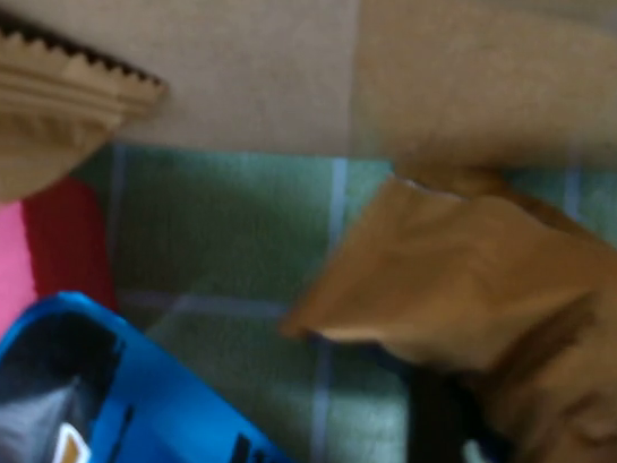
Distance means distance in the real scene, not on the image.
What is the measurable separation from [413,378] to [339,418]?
0.152 feet

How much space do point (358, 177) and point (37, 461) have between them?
0.288 ft

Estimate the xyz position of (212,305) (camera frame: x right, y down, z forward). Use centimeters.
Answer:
(-2.2, 1.7, 15.7)

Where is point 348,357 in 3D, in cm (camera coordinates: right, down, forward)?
(0.9, 2.8, 15.3)

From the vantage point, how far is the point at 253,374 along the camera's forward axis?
0.15 metres

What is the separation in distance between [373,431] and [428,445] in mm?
64

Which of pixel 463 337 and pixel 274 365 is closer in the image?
pixel 463 337

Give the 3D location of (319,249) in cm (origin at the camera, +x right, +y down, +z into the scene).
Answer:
(0.3, 0.4, 15.6)

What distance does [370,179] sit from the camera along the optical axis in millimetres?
157

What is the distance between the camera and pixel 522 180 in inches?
5.78

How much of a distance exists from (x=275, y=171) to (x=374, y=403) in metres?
0.06

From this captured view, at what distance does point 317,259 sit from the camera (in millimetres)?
156

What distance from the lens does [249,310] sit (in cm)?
15.6

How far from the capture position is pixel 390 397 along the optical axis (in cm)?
15.2

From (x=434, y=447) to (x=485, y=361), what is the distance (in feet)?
0.09

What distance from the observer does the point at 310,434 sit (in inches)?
6.09

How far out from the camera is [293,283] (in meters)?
0.16

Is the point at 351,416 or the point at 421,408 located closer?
the point at 421,408

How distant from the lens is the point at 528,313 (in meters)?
0.11
